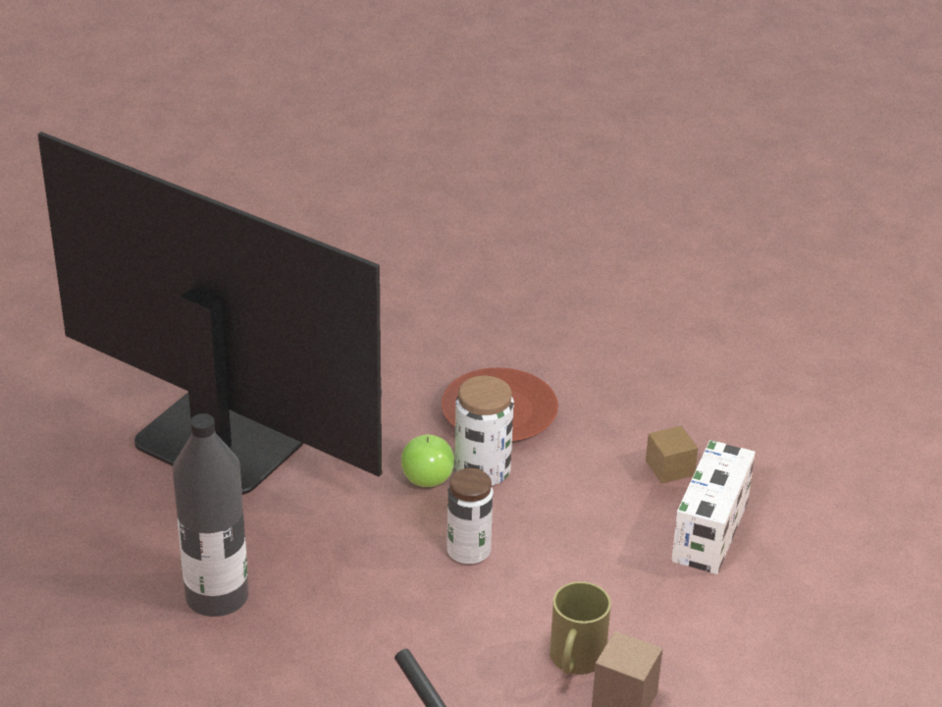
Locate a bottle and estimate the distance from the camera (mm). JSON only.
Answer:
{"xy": [210, 522], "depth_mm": 2495}

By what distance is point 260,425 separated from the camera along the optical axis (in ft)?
9.538

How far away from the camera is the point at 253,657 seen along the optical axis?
8.344 ft

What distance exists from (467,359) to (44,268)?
29.79 inches

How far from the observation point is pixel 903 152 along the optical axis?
11.786 ft

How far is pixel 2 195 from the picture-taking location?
3.412 meters

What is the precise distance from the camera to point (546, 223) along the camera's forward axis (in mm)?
3378

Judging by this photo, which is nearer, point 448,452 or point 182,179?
point 448,452

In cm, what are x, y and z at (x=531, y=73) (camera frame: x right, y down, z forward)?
(12.1, -55.9, 380.2)

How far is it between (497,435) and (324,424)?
25.1 cm

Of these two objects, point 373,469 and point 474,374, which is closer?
point 373,469

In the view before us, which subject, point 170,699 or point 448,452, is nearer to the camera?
point 170,699

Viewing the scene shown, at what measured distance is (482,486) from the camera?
8.603ft

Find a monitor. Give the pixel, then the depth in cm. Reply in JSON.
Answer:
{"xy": [218, 313], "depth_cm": 270.9}

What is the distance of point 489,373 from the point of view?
3.016 meters

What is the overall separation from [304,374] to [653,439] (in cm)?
53.4

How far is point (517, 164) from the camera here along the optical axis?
3.531 m

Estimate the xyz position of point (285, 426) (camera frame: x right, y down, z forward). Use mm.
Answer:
(-271, 107, 2776)

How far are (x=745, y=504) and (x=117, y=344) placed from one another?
3.199ft
